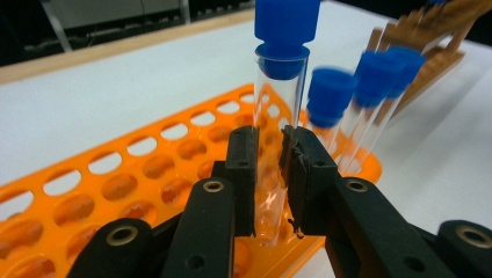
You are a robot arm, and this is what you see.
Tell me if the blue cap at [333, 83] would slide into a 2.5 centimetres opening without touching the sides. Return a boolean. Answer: True
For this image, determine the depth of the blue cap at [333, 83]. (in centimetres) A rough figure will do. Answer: 9
